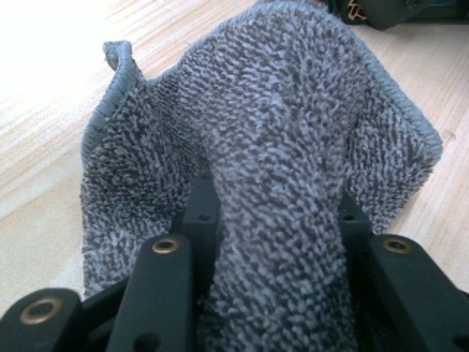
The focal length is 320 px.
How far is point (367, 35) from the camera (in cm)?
17.1
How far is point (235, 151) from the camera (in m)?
0.080
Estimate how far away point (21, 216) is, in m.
0.109
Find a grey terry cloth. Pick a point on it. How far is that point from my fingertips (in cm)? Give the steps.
Where the fingertips would meet: at (260, 197), depth ≈ 11.4 cm
Grey terry cloth: at (279, 110), depth ≈ 8.0 cm
Forward = object depth − fingertip depth = 8.0 − 11.4 = -3.4 cm
Right of the fingertips ≈ 0.2 cm
Down from the fingertips ≈ -2.4 cm
Total distance = √(forward² + right² + down²) = √((-3.4)² + 0.2² + (-2.4)²) = 4.2 cm
